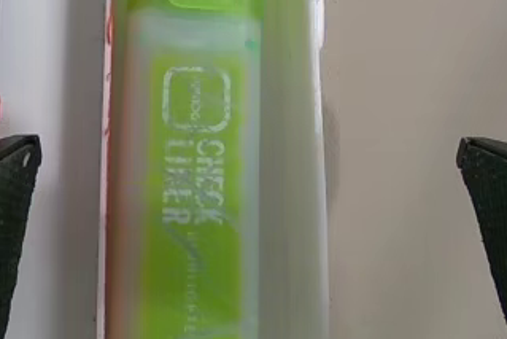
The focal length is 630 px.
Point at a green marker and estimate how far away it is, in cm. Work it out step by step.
Location: (183, 292)
Edge pixels: (117, 166), (258, 168)
Apparent size = sqrt((258 - 117)**2 + (168 - 166)**2) = 141 px
True size ~ 2.6 cm
Distance from the camera = focal length * true size / apparent size = 630 * 2.6 / 141 = 11.6 cm
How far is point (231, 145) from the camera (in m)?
0.117
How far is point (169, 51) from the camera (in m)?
0.118
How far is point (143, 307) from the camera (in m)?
0.111
